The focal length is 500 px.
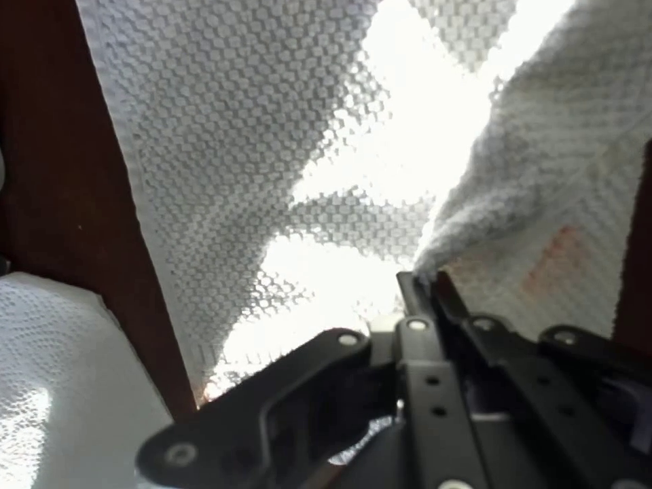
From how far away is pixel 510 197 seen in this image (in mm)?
157

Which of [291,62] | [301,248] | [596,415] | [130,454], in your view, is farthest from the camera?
[130,454]

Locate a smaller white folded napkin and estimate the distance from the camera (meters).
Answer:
(31, 380), 0.278 meters

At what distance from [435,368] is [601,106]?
106 millimetres

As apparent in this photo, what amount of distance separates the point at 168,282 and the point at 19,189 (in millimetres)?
78

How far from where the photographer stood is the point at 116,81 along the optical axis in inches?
7.59

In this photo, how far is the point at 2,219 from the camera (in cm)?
23.7

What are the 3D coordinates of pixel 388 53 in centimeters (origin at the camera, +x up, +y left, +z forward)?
(6.5, -2.2, 17.1)

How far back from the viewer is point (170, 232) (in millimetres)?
216

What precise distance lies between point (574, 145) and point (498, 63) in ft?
0.12

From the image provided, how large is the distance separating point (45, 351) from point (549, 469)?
10.30 inches

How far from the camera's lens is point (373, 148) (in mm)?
186

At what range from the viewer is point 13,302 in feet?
0.81

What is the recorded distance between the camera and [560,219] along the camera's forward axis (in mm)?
172

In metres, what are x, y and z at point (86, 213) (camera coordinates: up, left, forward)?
(0.014, 0.108, 0.226)

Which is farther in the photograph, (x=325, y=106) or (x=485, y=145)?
(x=325, y=106)

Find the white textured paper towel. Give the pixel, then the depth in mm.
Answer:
(221, 136), 197 mm

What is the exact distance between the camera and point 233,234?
21.6 cm

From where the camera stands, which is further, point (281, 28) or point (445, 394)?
point (281, 28)
